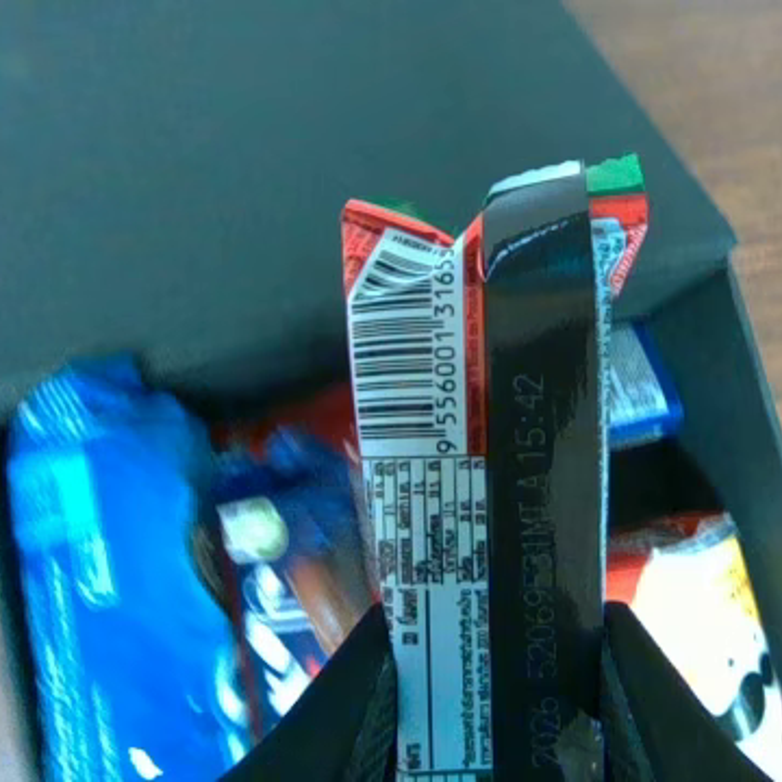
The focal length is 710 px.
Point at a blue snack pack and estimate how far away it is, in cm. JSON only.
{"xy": [109, 465], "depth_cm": 15.1}
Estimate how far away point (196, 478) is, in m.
0.161
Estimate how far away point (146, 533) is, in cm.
15.1
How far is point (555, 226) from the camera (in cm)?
7.6
